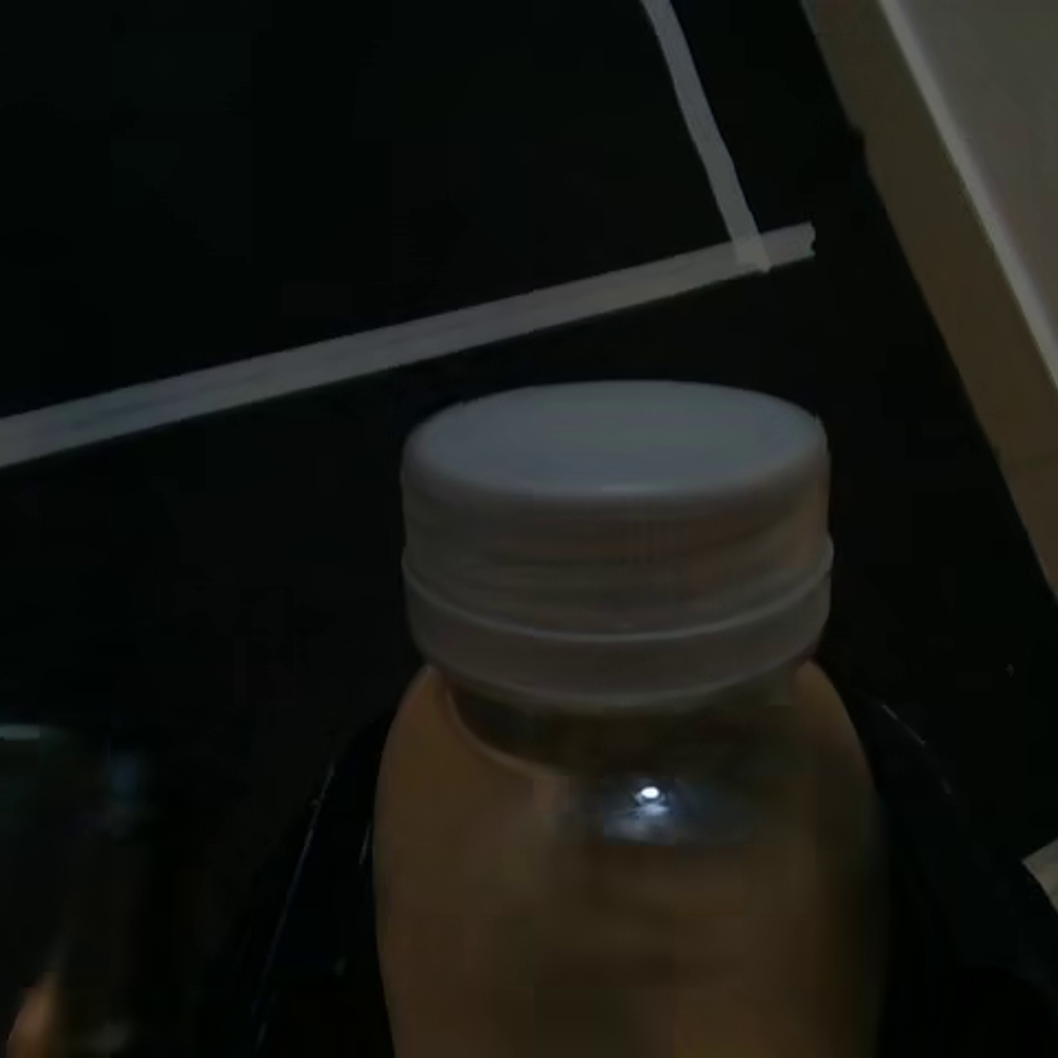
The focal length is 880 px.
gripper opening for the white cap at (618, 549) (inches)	1.3
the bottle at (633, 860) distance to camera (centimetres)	6.3
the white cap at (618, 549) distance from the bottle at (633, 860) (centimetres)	2.2
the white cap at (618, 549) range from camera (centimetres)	6.0
